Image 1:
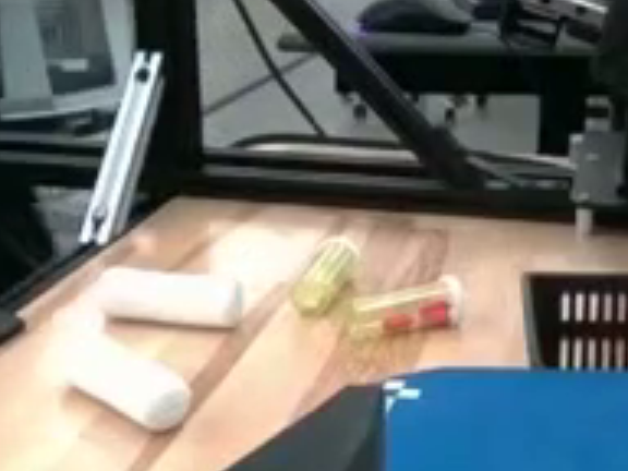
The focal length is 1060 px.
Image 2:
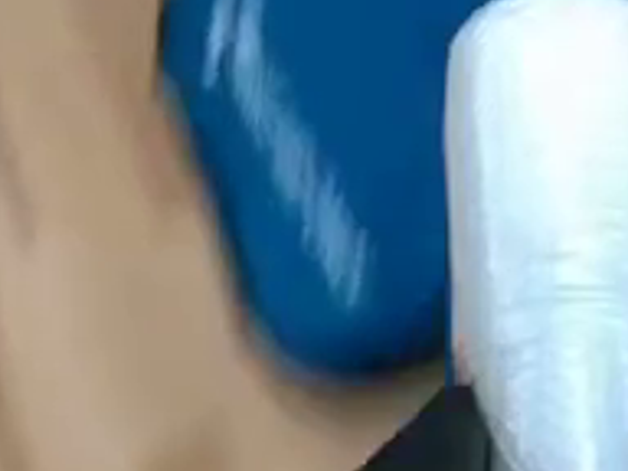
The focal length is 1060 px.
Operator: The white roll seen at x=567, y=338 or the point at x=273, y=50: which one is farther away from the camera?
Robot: That's the point at x=273, y=50.
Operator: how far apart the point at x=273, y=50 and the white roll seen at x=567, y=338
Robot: 23.3 cm
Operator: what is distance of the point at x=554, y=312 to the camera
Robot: It's 9.8 cm away.
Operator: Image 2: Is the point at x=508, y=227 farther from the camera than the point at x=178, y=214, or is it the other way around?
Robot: The point at x=178, y=214 is the more distant one.
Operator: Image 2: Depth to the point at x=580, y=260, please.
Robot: Roughly 9.9 cm from the viewpoint.
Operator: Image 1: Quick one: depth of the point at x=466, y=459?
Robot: The camera is 33.4 cm from the point at x=466, y=459.
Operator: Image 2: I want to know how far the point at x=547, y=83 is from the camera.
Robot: The depth is 10.7 cm.
